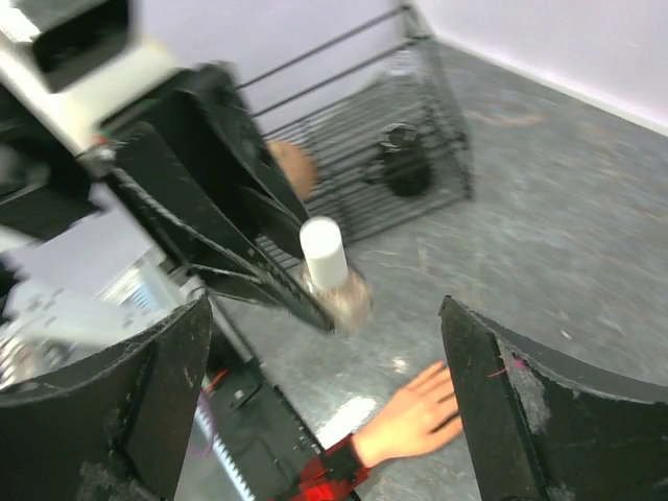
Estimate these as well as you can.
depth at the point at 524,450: 86 millimeters
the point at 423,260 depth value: 664 millimeters
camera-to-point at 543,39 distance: 708 millimeters
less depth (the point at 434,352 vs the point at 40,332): the point at 40,332
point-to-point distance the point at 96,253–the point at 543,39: 919 millimeters
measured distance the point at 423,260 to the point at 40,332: 525 millimeters
